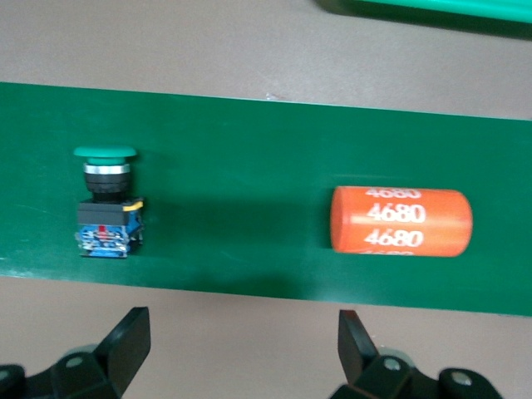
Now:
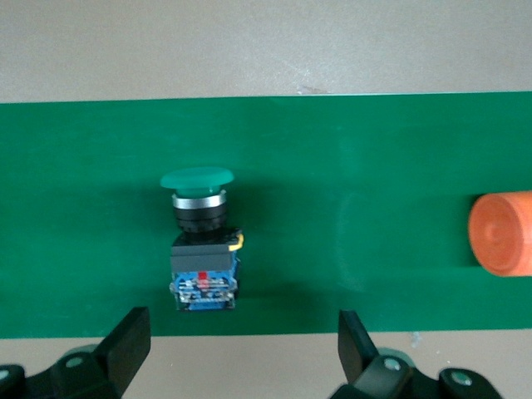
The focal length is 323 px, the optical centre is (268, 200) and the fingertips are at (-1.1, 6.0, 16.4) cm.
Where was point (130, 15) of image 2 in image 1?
[135, 22]
